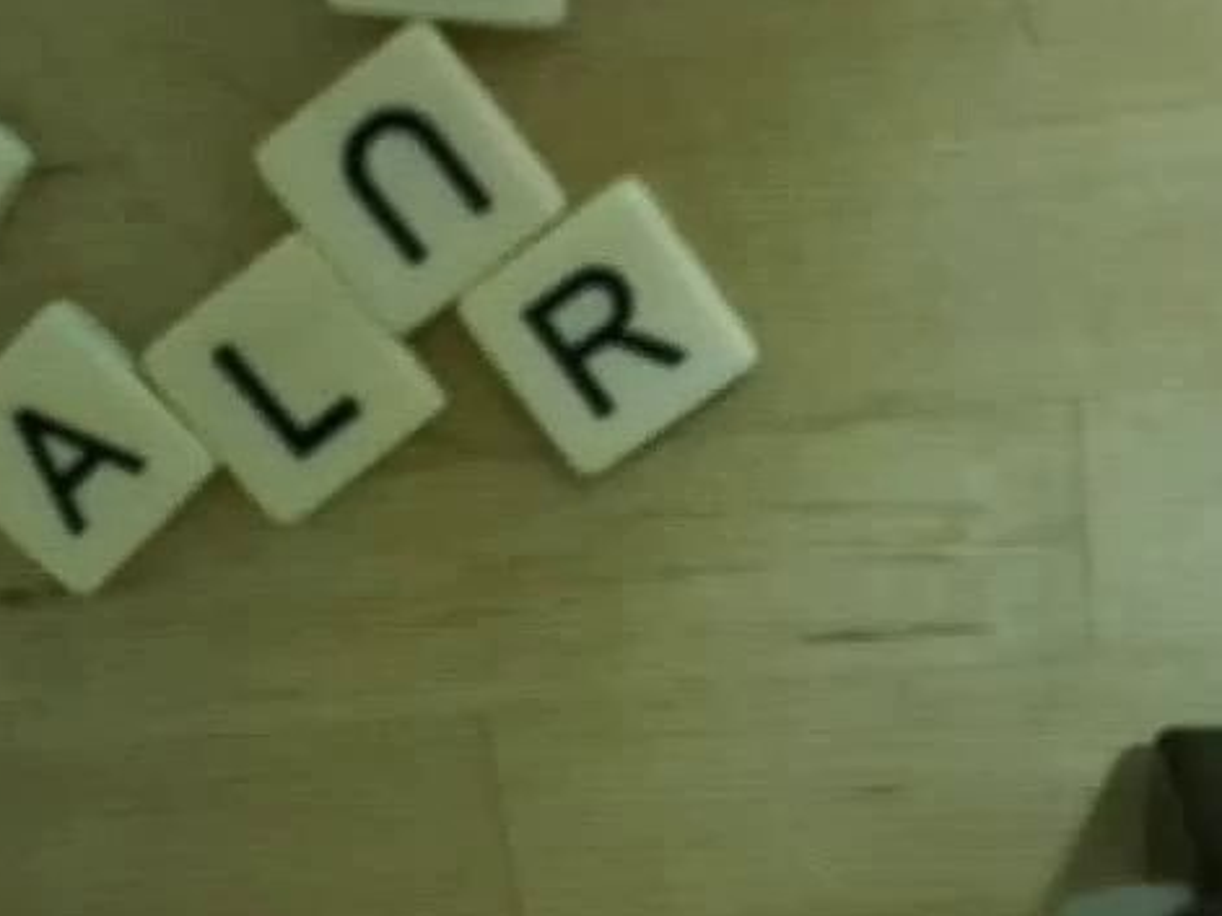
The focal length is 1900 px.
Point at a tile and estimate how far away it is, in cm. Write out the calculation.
Location: (600, 317)
Edges: (544, 240), (676, 423)
Apparent span = √((676 − 544)² + (423 − 240)²) = 226 px
Actual span ≈ 1.8 cm
Distance from the camera = focal length × actual span / apparent span = 1900 × 1.8 / 226 = 15.1 cm
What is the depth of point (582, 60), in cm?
15.5
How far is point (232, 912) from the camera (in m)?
0.182
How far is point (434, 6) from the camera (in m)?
0.150
